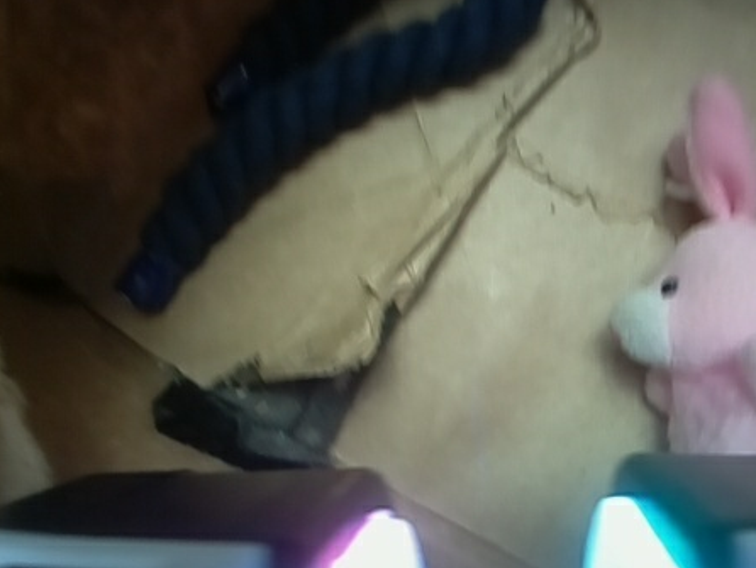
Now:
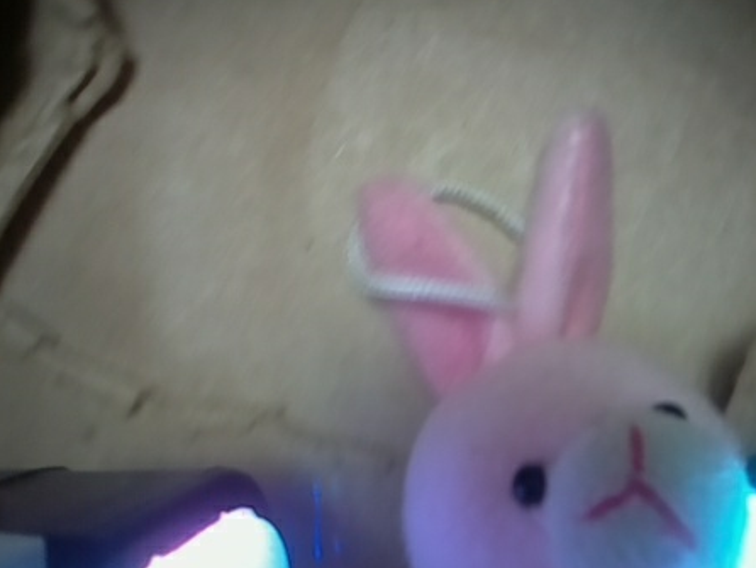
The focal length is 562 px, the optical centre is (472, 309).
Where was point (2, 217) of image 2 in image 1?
[518, 98]
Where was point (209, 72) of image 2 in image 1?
[638, 45]
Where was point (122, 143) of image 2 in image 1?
[588, 73]
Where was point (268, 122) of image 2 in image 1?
[667, 74]
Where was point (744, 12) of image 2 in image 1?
out of view
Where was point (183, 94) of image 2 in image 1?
[624, 54]
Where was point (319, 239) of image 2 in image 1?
[687, 134]
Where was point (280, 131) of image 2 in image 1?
[673, 79]
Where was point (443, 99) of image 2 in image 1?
out of view
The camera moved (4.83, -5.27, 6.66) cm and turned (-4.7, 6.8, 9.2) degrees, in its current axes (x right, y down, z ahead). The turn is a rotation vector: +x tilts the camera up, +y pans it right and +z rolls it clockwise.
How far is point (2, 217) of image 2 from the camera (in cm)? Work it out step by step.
Same point in image 1: (518, 98)
Lens distortion: too large to triangulate
Depth by eye ≈ 7.0 cm
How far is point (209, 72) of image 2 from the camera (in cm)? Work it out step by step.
Same point in image 1: (638, 45)
Lens distortion: too large to triangulate
Depth by eye ≈ 7.2 cm
